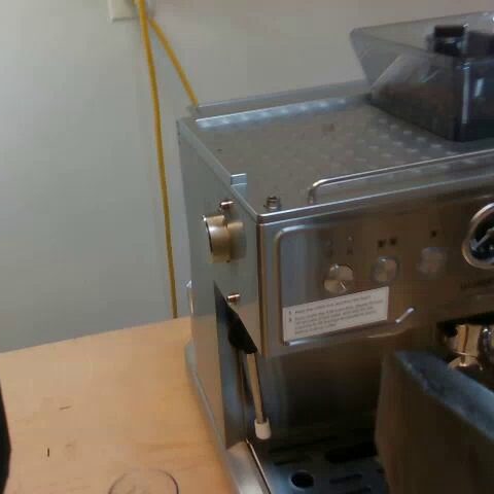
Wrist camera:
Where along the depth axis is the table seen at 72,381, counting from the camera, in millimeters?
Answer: 759 mm
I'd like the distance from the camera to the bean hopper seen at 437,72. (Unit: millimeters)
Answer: 418 mm
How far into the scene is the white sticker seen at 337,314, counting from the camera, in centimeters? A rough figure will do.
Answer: 39 cm
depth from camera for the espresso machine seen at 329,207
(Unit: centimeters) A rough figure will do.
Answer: 35 cm
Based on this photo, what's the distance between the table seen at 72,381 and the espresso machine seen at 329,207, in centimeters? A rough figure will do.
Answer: 49 cm
